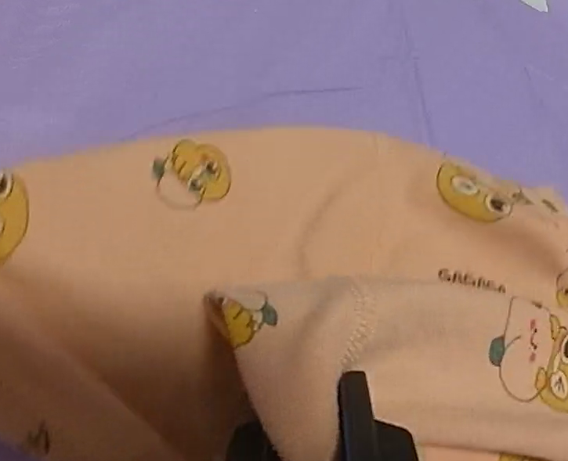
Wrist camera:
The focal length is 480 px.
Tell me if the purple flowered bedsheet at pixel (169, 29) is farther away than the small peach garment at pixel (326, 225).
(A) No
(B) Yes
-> (B) Yes
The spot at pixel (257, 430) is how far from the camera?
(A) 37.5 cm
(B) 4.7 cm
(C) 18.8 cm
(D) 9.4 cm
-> (D) 9.4 cm
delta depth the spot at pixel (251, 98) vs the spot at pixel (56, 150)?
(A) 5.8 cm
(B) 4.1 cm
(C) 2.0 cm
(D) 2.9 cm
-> (B) 4.1 cm
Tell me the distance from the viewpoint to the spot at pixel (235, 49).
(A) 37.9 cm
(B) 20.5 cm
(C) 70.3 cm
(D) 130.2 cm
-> (B) 20.5 cm
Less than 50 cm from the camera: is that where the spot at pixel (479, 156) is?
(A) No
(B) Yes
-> (B) Yes
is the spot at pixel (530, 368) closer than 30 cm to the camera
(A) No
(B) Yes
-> (B) Yes
